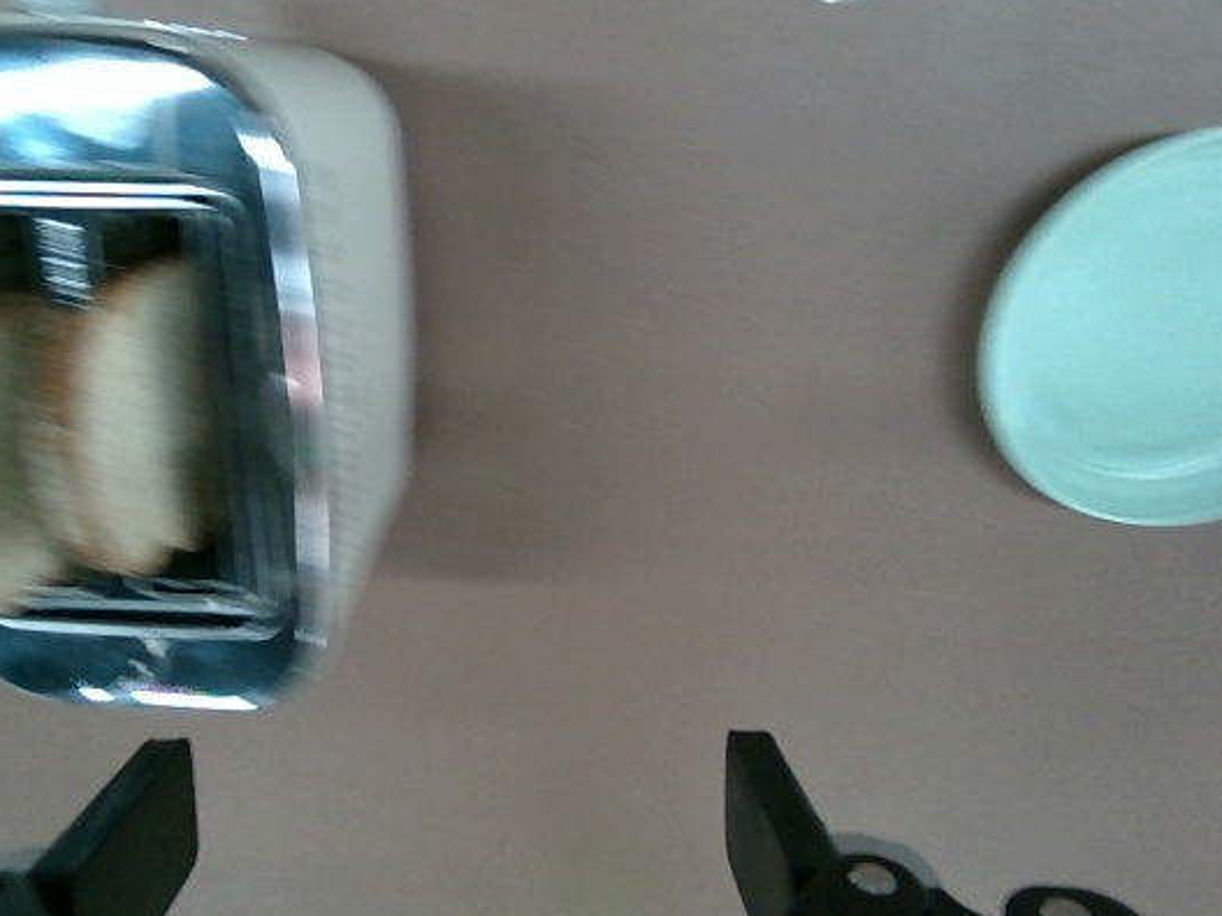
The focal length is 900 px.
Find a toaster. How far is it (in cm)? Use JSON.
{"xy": [8, 151], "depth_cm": 27.3}
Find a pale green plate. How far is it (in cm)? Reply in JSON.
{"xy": [1121, 325], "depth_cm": 44.4}
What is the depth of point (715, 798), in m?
0.573
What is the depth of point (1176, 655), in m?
0.515
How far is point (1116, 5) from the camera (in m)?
0.402
